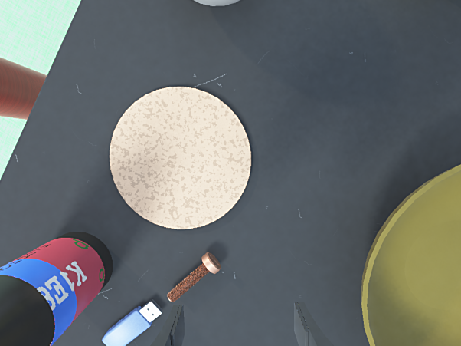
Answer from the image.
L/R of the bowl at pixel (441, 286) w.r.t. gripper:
right
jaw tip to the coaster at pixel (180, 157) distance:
5 in
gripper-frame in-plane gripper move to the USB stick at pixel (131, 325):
3 in to the left, then 2 in down
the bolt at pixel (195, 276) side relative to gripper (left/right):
left
